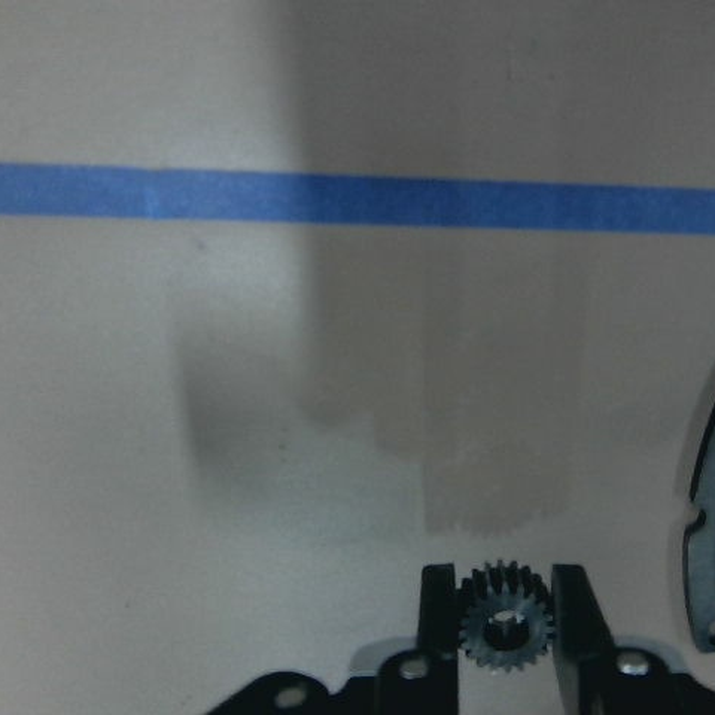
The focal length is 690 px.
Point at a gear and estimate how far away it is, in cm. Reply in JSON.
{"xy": [507, 632], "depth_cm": 15.5}
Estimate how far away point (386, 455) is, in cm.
16.4
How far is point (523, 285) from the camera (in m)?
0.154
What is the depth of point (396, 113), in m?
0.138
